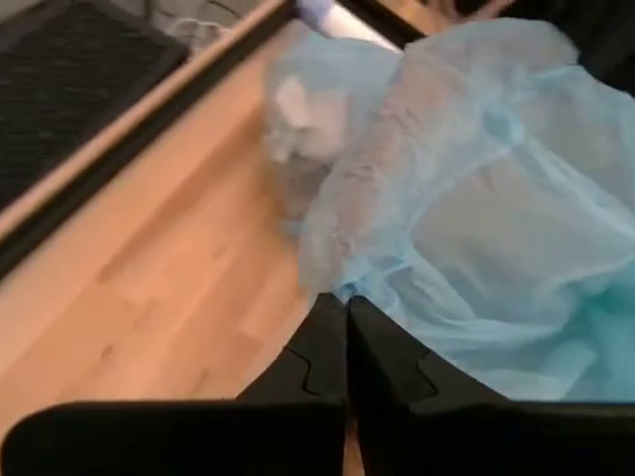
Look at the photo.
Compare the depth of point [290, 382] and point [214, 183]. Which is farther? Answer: Point [214, 183]
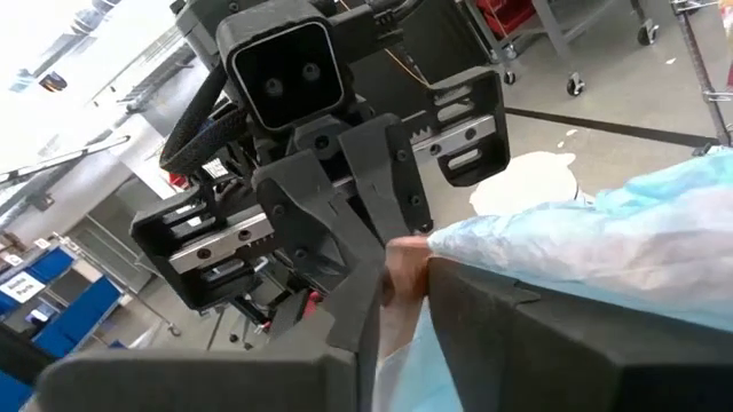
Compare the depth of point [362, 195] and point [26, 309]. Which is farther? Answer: Point [26, 309]
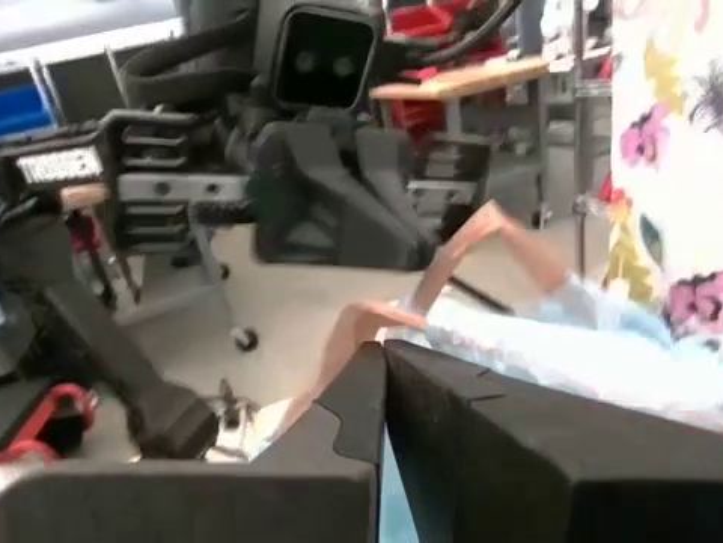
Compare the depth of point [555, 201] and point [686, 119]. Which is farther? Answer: Point [555, 201]
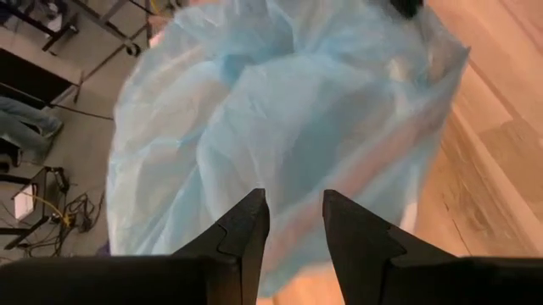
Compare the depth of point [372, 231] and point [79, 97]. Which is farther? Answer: Point [79, 97]
